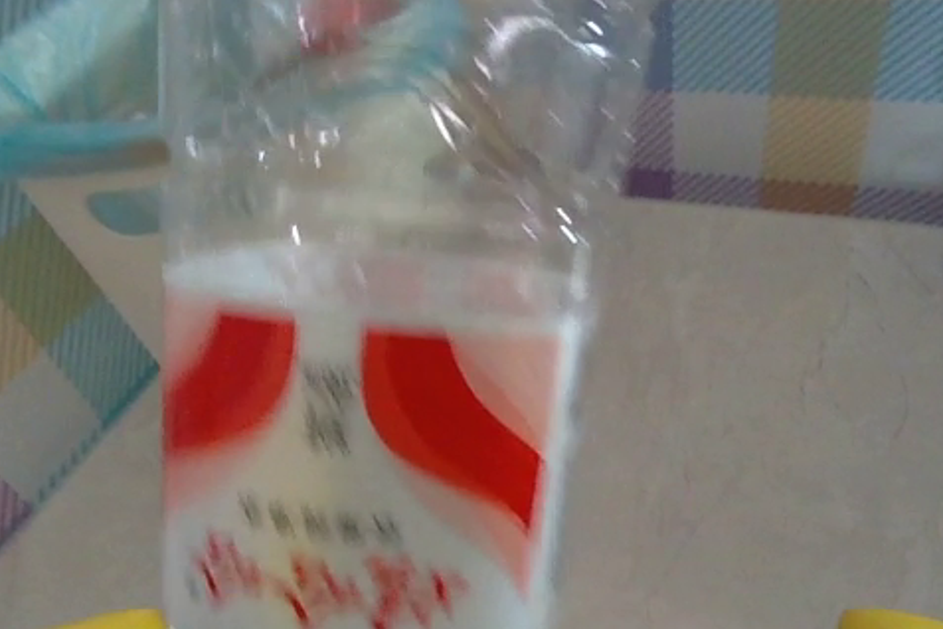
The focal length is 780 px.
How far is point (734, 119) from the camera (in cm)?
73.6
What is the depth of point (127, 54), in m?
0.52
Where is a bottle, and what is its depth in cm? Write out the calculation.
Location: (380, 236)
Opposite edges: (165, 356), (582, 356)
Apparent size = 582 - 165 = 417 px
Real size ≈ 5.3 cm
Depth = focal length · real size / apparent size = 780 · 5.3 / 417 = 9.9 cm
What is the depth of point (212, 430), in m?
0.10
